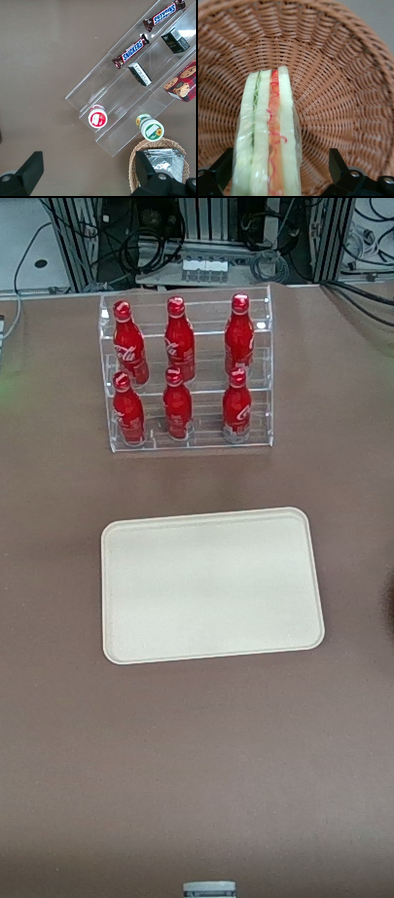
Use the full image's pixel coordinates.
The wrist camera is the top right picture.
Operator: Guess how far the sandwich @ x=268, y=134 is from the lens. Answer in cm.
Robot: approximately 13.0 centimetres
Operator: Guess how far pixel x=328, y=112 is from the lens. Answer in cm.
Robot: approximately 21.2 centimetres
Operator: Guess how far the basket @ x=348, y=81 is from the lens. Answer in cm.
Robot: approximately 20.7 centimetres
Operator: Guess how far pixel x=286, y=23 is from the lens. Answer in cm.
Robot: approximately 17.8 centimetres
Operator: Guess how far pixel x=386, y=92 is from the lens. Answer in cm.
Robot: approximately 17.7 centimetres
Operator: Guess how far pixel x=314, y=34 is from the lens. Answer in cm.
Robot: approximately 18.4 centimetres
